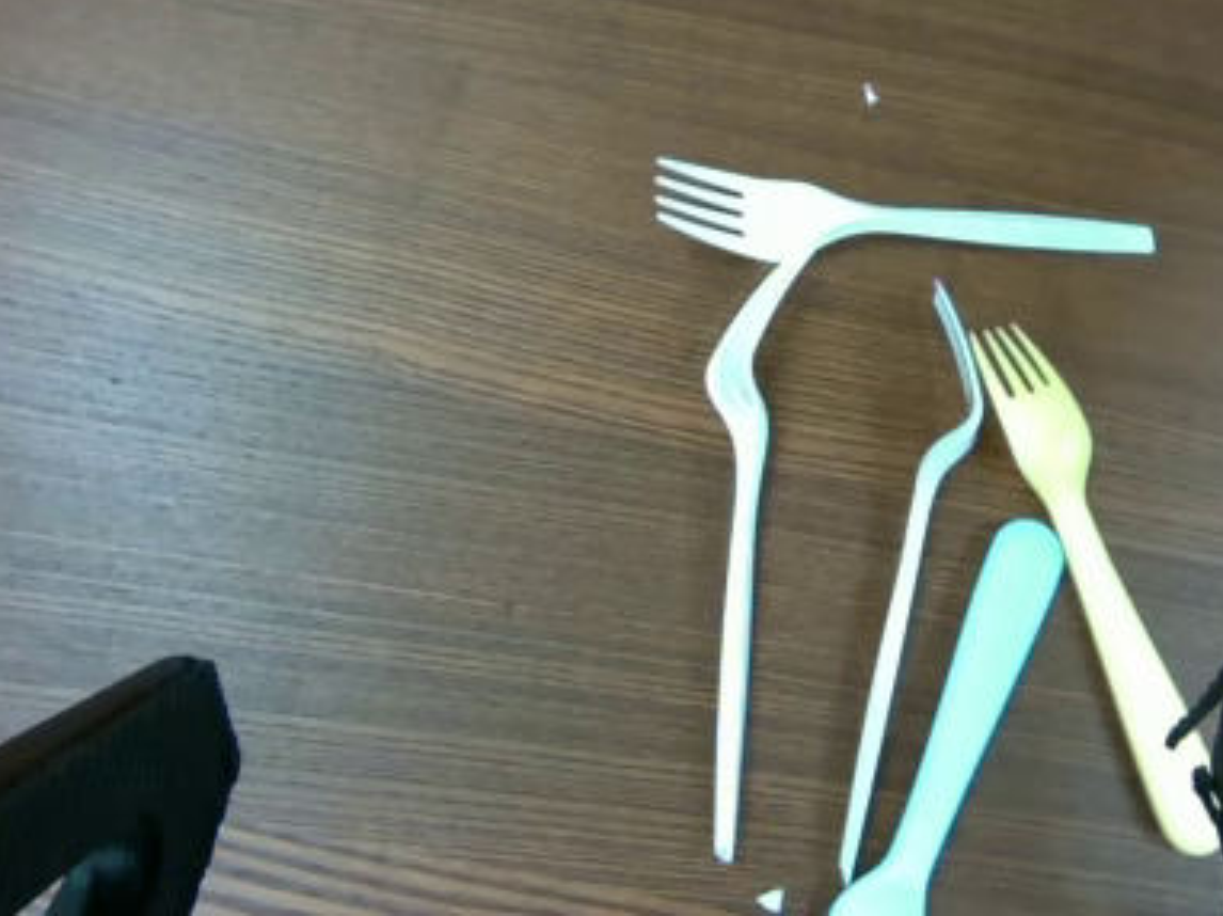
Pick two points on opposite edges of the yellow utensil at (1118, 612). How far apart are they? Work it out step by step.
Real size ~ 15.9 cm
Edge pixels: (1007, 330), (1211, 849)
Size in the image = sqrt((1211 - 1007)**2 + (849 - 330)**2) = 558 px
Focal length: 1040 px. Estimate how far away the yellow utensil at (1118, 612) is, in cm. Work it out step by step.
Distance from the camera = focal length * real size / size in the image = 1040 * 15.9 / 558 = 29.6 cm
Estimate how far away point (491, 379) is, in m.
0.301
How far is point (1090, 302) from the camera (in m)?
0.334
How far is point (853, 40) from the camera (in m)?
0.349
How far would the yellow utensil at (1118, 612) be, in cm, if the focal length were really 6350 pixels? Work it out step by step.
Distance from the camera = focal length * real size / size in the image = 6350 * 15.9 / 558 = 180.9 cm
